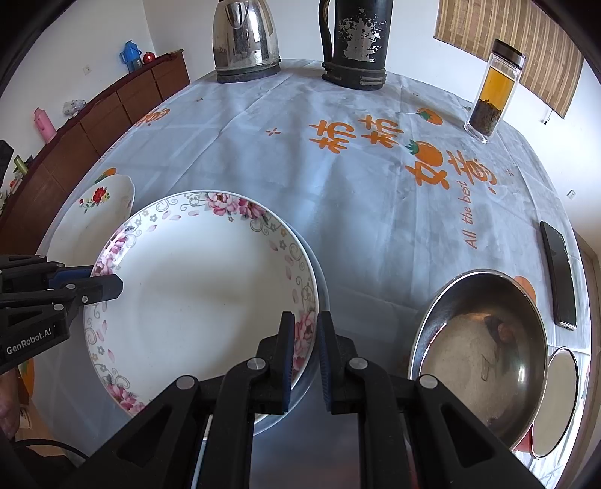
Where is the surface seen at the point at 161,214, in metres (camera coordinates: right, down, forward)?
(-0.115, -0.036, 0.160)

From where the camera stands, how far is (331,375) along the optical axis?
0.072 m

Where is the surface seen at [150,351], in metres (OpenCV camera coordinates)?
(-0.112, 0.068, 0.133)

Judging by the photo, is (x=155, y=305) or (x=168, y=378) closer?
(x=168, y=378)

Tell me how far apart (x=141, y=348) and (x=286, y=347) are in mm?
127

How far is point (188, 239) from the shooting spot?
0.168 meters

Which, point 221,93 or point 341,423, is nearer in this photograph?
point 341,423

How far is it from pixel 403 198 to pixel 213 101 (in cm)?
38.7

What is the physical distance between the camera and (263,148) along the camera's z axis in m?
0.255

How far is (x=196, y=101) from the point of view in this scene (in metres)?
0.354

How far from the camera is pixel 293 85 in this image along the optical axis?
362 millimetres

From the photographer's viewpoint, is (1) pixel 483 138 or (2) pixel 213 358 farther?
(1) pixel 483 138

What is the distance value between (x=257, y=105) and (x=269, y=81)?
144 mm

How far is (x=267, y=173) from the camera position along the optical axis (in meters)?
0.232

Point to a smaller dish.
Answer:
[559,398]

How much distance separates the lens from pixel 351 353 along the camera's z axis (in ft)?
0.276

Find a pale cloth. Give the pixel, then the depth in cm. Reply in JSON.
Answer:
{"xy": [300, 158], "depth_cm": 24.3}

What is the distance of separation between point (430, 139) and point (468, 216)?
0.485ft

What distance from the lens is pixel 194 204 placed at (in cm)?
16.6
